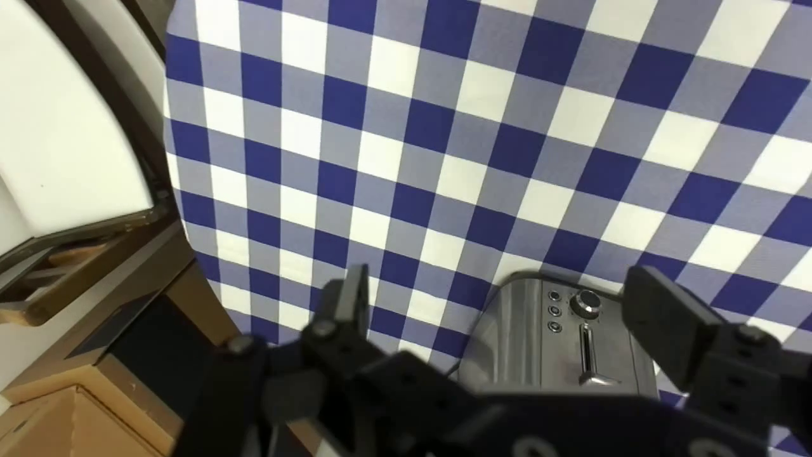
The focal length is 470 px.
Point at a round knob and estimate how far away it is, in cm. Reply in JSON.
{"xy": [585, 302], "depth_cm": 42.6}
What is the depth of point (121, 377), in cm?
82.3
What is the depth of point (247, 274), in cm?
58.5
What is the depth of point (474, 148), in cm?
42.4
